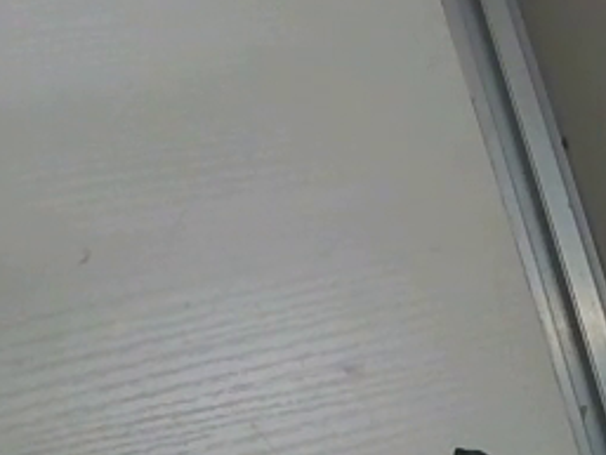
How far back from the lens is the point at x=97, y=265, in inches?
11.5 inches.
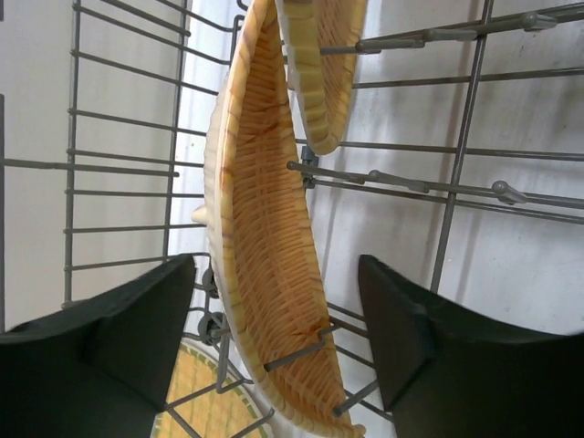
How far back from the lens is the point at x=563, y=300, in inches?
7.7 inches.
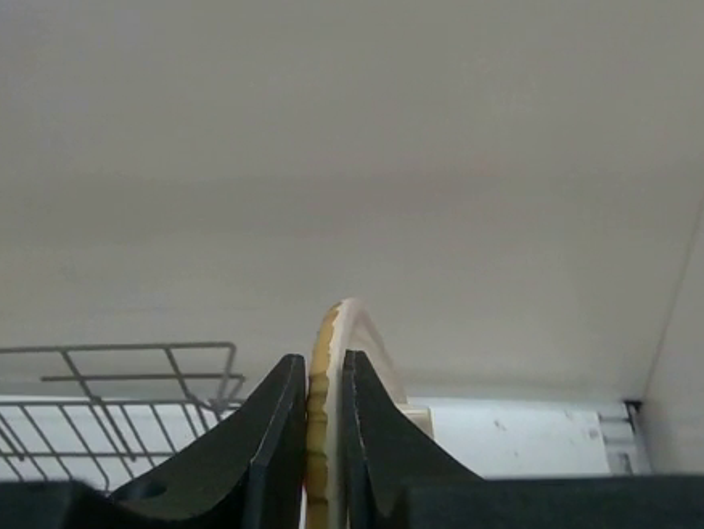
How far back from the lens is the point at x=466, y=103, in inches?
21.1 inches.
